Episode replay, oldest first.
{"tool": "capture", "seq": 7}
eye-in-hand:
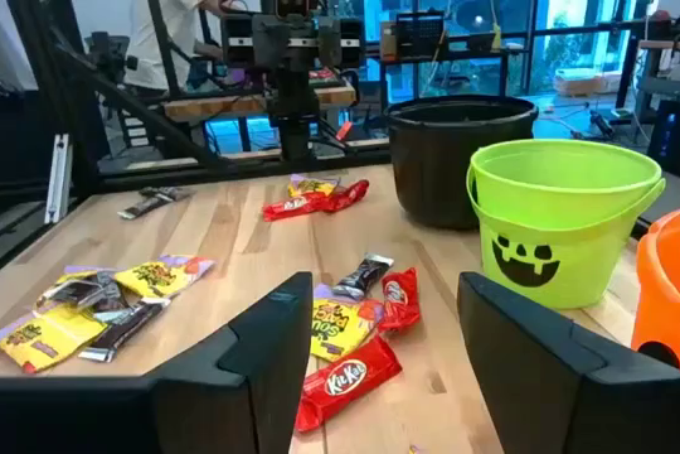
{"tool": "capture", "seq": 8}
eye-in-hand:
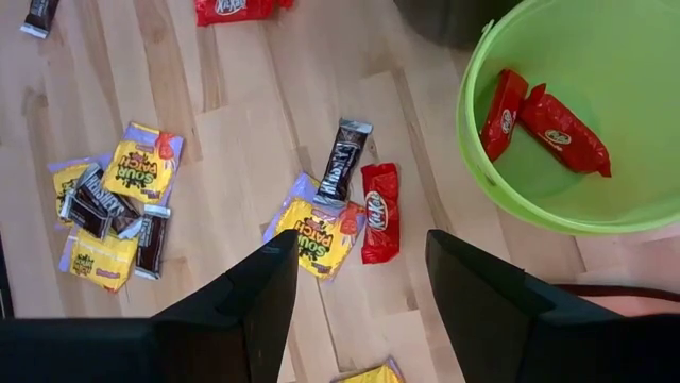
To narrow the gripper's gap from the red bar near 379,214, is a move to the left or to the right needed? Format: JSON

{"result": "right"}

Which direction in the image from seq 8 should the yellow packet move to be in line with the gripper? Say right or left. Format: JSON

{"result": "right"}

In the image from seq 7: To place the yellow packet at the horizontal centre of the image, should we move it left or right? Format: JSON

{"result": "right"}

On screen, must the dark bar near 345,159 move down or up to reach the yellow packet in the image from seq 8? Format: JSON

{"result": "down"}

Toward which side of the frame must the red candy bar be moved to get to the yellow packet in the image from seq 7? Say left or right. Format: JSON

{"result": "left"}

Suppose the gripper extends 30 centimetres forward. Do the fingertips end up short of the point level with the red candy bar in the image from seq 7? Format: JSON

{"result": false}

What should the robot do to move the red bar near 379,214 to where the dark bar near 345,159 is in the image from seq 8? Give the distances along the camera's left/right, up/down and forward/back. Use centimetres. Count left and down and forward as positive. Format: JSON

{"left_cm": 3.0, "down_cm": -4.9, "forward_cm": 1.3}

